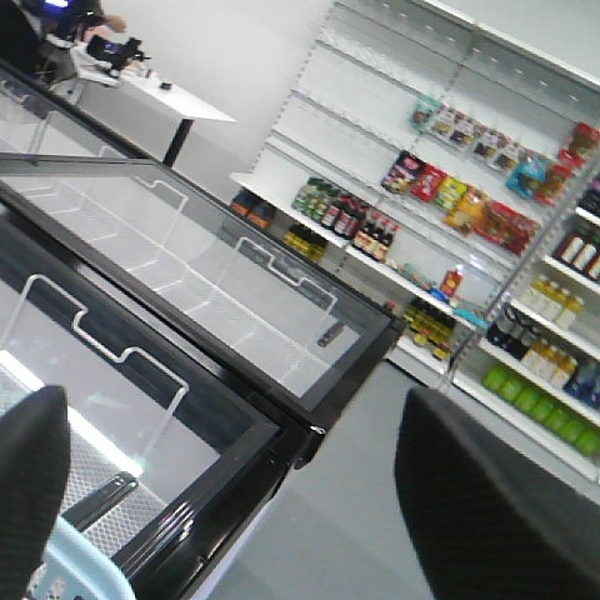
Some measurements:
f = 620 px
Operator: Is the basket at pixel <94, 575> less than 50 centimetres away from the gripper tips or not? Yes or no?
Robot: Yes.
